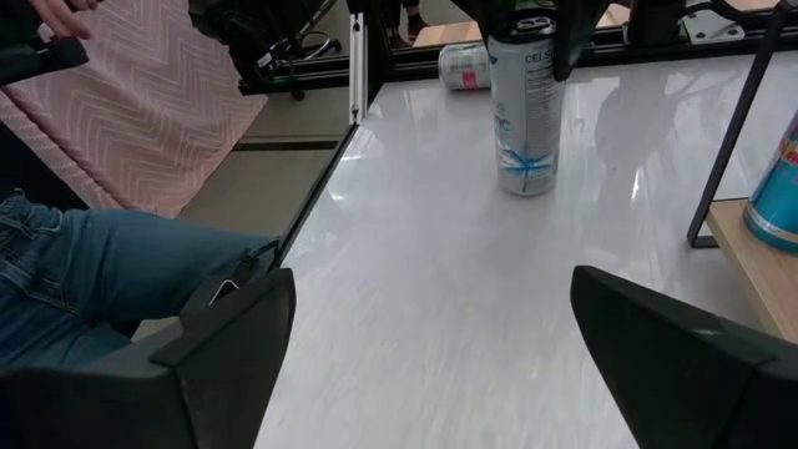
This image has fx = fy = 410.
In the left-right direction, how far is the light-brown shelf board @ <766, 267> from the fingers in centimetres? right: 21.8cm
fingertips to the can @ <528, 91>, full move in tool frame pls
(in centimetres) right: 9.2cm, up: 4.2cm and forward: 23.4cm
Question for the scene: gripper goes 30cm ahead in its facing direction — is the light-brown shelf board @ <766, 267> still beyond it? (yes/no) no
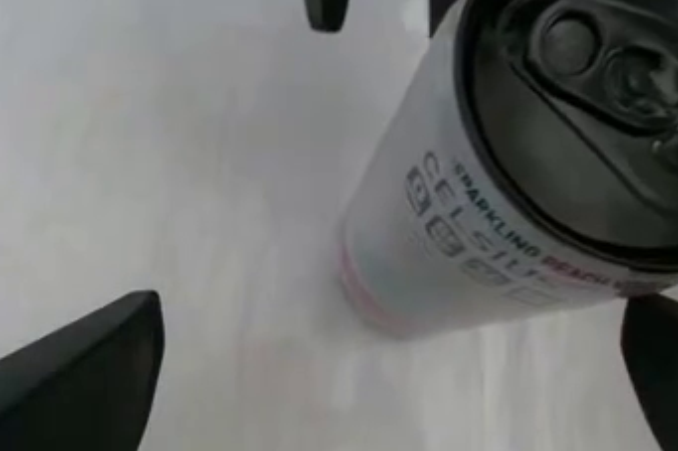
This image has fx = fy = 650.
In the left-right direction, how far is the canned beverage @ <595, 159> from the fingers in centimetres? right: 2.7cm
